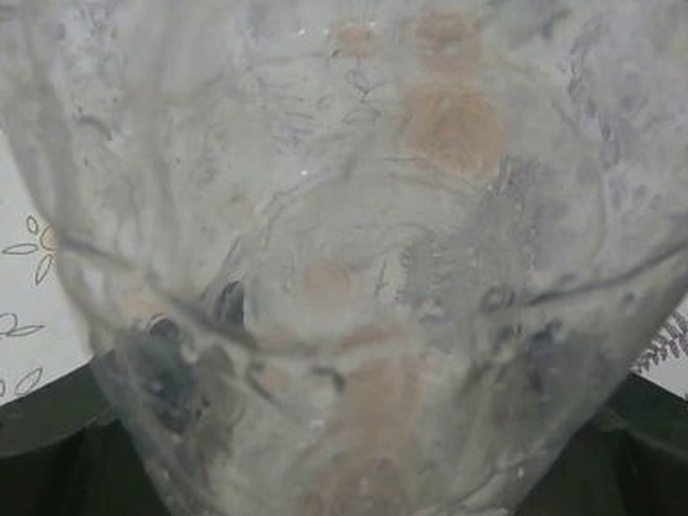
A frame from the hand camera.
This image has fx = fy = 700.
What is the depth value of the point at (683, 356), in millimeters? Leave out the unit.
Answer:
236
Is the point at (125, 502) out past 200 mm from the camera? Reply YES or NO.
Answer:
NO
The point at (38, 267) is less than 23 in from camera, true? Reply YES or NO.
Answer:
YES
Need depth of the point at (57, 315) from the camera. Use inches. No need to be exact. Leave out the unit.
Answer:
9
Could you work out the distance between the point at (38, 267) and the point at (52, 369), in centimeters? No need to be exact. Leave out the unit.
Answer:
3
